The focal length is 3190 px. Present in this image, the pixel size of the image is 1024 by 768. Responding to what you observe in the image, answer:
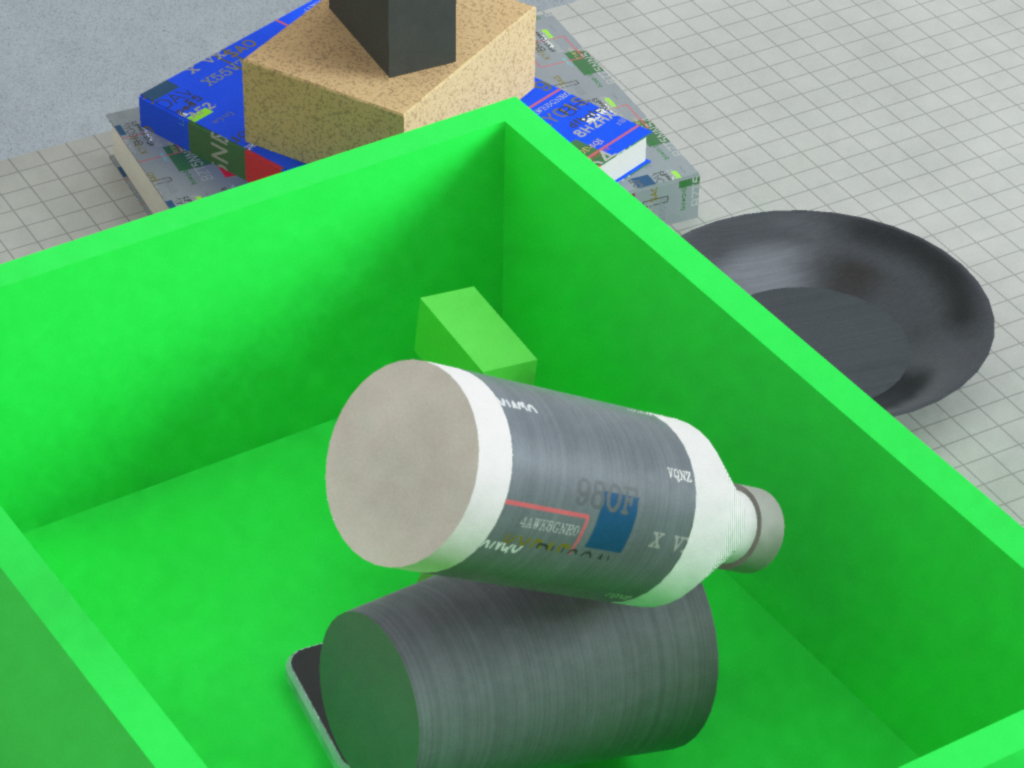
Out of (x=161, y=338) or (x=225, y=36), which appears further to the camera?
(x=225, y=36)

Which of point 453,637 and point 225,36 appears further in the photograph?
point 225,36

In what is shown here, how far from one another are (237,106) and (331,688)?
41.1 cm

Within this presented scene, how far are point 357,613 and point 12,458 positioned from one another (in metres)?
0.216

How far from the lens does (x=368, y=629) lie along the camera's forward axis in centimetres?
105.7

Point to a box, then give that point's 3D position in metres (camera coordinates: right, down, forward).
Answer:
(355, 100), at (-0.066, -0.120, 1.350)

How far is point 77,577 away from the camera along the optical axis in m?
1.222

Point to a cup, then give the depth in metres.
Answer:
[514,677], 1.056 metres

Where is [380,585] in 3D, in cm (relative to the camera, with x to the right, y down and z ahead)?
(-5.0, 7.7, 122.0)

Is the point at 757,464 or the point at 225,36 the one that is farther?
the point at 225,36

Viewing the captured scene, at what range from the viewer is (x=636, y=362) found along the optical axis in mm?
1237

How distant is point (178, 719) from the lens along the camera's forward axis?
116.0cm

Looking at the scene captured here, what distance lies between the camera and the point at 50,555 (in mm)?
1232

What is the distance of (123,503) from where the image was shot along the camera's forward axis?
1258mm

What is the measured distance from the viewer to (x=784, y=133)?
1.485m

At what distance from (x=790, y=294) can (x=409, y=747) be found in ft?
1.290

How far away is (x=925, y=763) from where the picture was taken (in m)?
0.979

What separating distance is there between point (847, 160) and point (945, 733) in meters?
0.407

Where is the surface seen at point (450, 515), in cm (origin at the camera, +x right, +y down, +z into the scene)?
(-1.8, 3.9, 95.8)
